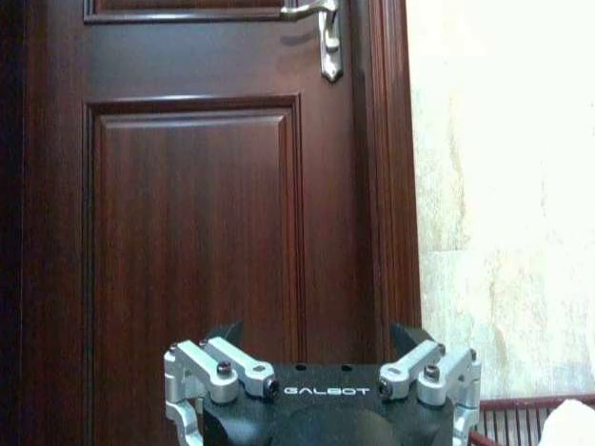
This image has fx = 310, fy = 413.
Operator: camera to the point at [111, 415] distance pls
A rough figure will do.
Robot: 61 cm
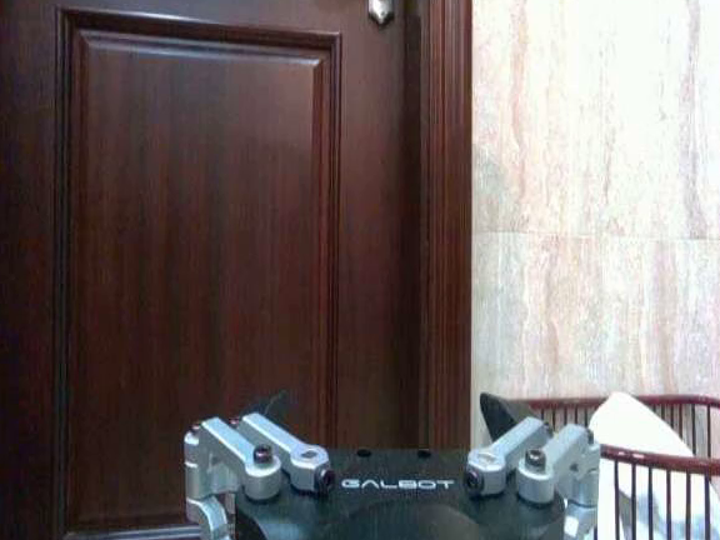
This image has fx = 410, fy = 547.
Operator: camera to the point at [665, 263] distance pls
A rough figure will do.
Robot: 67 cm
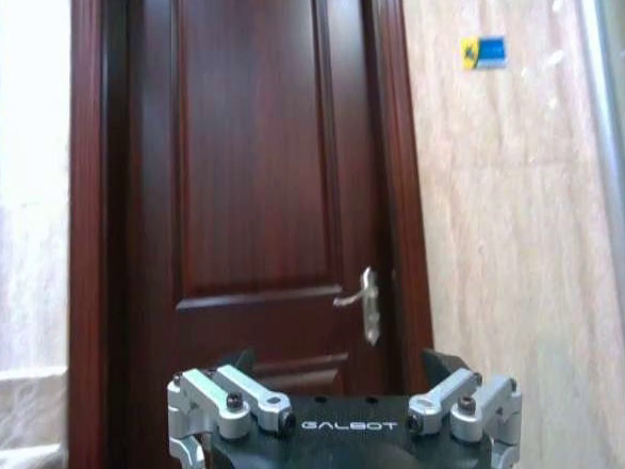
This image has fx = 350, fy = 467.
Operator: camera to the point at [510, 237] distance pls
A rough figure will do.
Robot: 85 cm
